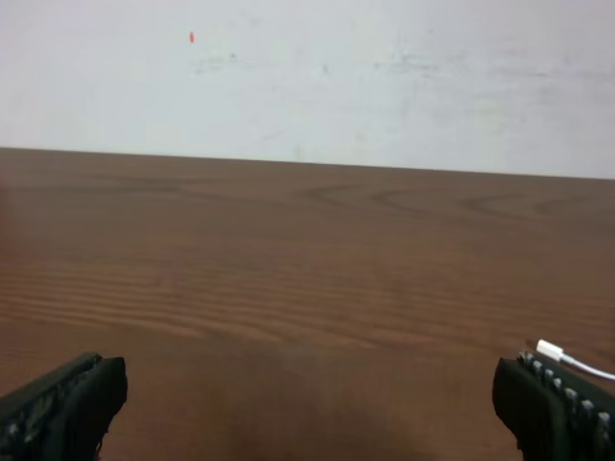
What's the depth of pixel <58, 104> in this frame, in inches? 23.6 in
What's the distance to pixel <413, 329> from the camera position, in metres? 0.332 m
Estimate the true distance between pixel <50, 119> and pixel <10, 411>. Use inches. 26.2 in
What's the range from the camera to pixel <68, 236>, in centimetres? 43.4 cm
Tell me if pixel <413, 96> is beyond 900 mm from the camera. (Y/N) N
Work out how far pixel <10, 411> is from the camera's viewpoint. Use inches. 2.6 in
